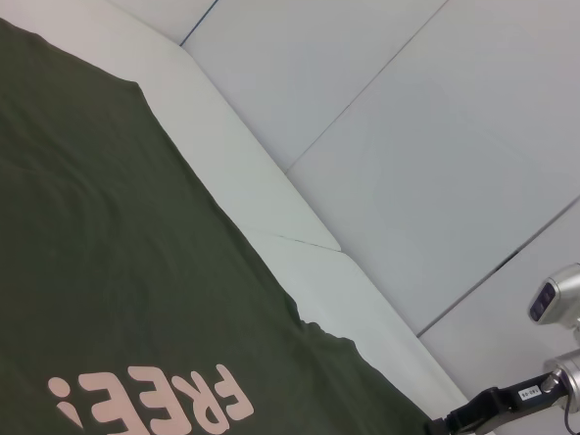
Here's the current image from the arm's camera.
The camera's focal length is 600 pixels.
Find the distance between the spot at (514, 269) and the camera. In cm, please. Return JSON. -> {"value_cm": 86.1}
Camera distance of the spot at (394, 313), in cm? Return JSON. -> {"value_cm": 92.2}
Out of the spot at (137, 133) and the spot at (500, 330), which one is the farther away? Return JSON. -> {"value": "spot at (500, 330)"}
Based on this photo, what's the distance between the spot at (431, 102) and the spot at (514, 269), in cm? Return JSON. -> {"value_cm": 29.2}
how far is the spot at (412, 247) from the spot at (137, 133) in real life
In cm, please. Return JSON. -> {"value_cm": 46.7}
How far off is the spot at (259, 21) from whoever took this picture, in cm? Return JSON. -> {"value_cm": 114.8}
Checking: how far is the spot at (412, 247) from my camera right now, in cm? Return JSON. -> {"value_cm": 94.2}
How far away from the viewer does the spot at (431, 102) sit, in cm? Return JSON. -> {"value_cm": 95.9}
